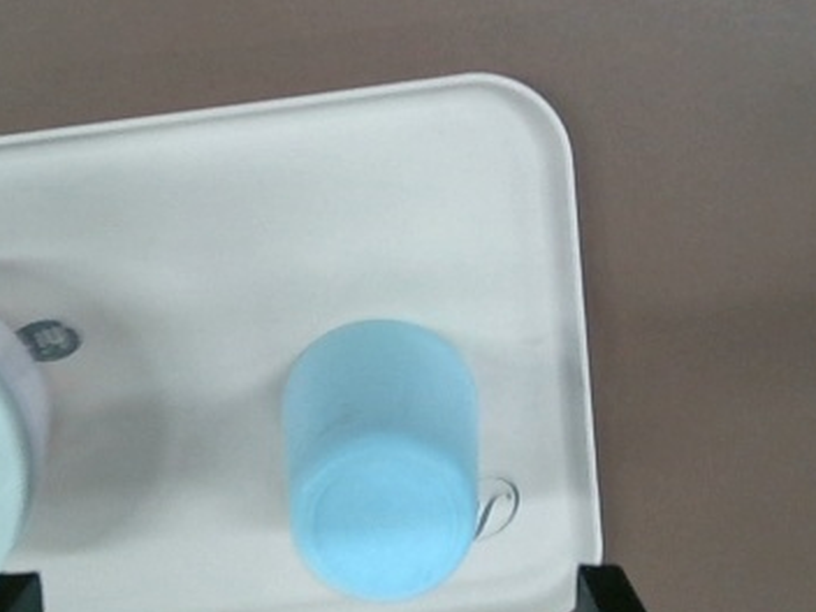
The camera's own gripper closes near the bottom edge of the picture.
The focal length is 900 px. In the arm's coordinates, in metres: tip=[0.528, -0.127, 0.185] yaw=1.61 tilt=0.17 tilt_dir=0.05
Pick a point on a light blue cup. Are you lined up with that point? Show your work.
Light blue cup: pixel (381, 397)
Spot straight below the gripper: (341, 293)
Offset right in the picture ≈ 0.013 m
Offset up in the picture ≈ -0.019 m
Picture right, in the arm's axes = (cos(yaw), sin(yaw)) = (cos(1.61), sin(1.61)) = (-0.039, 0.999)
Picture up, in the arm's axes = (-sin(yaw), cos(yaw)) = (-0.999, -0.039)
Move = offset right · picture right + offset up · picture up = 0.013 · (-0.039, 0.999) + (-0.019) · (-0.999, -0.039) = (0.018, 0.014) m
New position = tip + move = (0.528, -0.127) + (0.018, 0.014) = (0.546, -0.113) m
Length of the move = √(0.018² + 0.014²) = 0.023 m
Lined up (within 0.02 m)? 0.023 ≥ 0.02, so no
